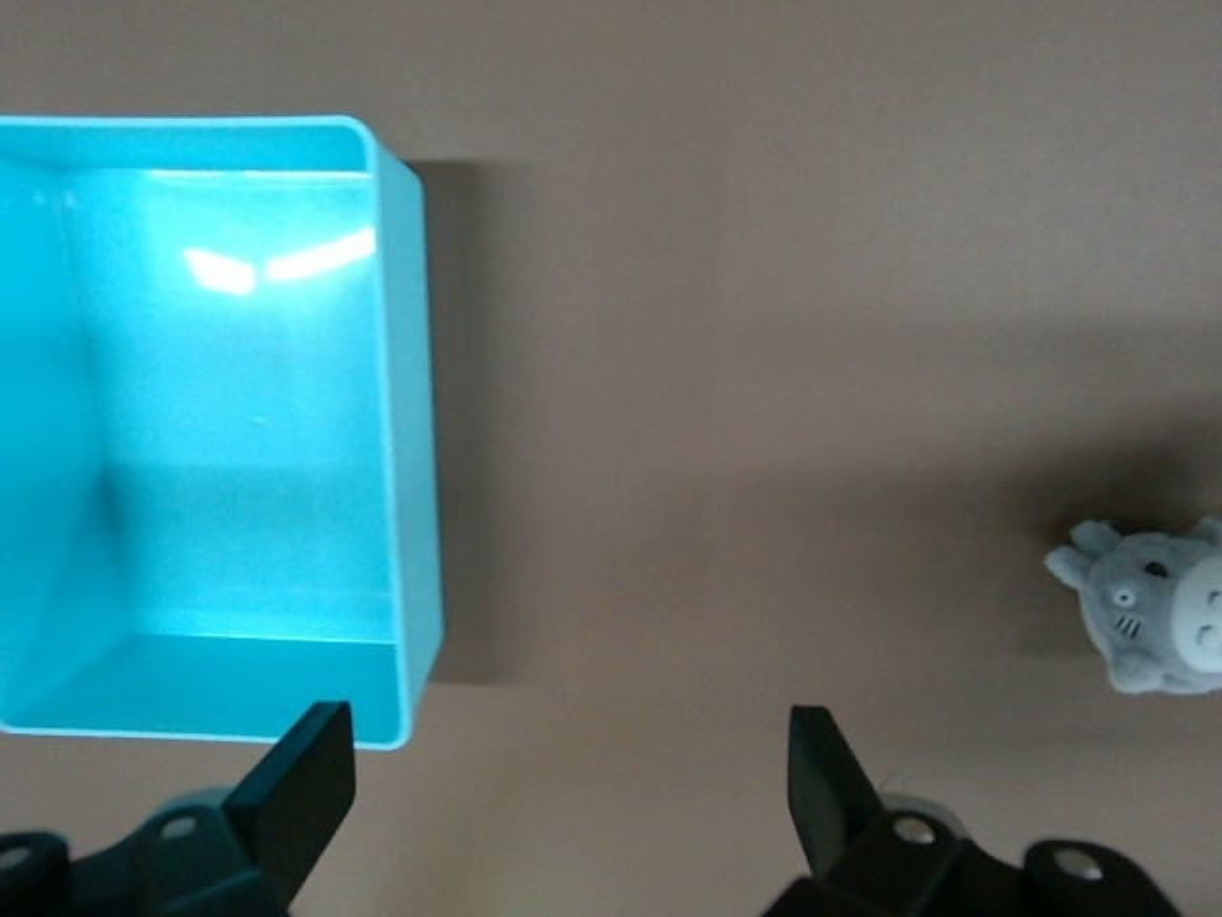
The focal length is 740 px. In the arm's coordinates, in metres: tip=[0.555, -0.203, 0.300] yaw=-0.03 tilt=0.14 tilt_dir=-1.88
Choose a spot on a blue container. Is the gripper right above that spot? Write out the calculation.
Blue container: pixel (218, 472)
Spot straight below the gripper: (618, 460)
Gap right in the picture ≈ -0.259 m
Gap up in the picture ≈ -0.006 m
Picture right, in the arm's axes = (cos(yaw), sin(yaw)) = (cos(-0.03), sin(-0.03)) = (1.000, -0.030)
Picture up, in the arm's axes = (-sin(yaw), cos(yaw)) = (0.030, 1.000)
Move = gap right · picture right + gap up · picture up = -0.259 · (1.000, -0.030) + (-0.006) · (0.030, 1.000) = (-0.259, 0.002) m
Goal = tip + move = (0.555, -0.203) + (-0.259, 0.002) = (0.296, -0.201) m
Distance to move = √((-0.259)² + 0.002²) = 0.259 m
Lined up (within 0.02 m)? 0.259 ≥ 0.02, so no
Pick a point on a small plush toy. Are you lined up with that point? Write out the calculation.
Small plush toy: pixel (1148, 587)
Spot straight below the gripper: (618, 460)
Gap right in the picture ≈ 0.298 m
Gap up in the picture ≈ -0.066 m
Picture right, in the arm's axes = (cos(yaw), sin(yaw)) = (cos(-0.03), sin(-0.03)) = (1.000, -0.030)
Picture up, in the arm's axes = (-sin(yaw), cos(yaw)) = (0.030, 1.000)
Move = gap right · picture right + gap up · picture up = 0.298 · (1.000, -0.030) + (-0.066) · (0.030, 1.000) = (0.296, -0.075) m
Goal = tip + move = (0.555, -0.203) + (0.296, -0.075) = (0.851, -0.278) m
Distance to move = √(0.296² + (-0.075)²) = 0.305 m
Lined up (within 0.02 m)? 0.305 ≥ 0.02, so no
